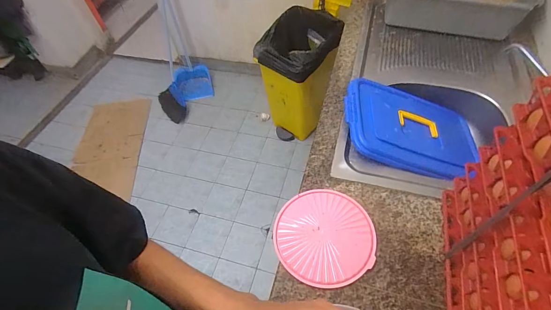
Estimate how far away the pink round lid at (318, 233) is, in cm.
62.7
